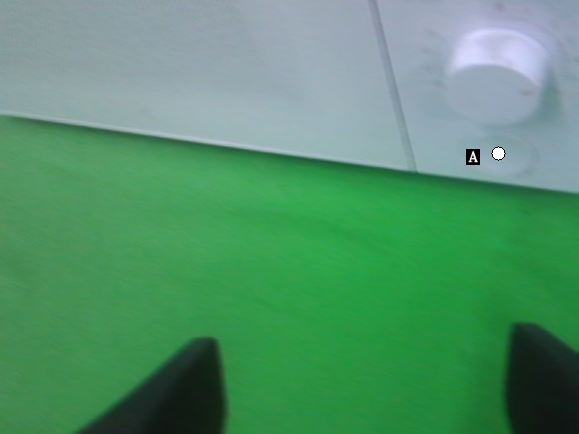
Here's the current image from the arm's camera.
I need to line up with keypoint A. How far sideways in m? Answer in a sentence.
The arm's lateral step to align the jaws with keypoint A is 0.072m to the right.
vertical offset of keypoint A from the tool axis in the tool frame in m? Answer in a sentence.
The up/down move of the end effector in its own frame that lines it up with keypoint A is 0.012m up.
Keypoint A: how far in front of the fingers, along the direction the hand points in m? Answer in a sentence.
The forward offset of keypoint A from the gripper's fingertips along the gripper's pointing direction is 0.150m.
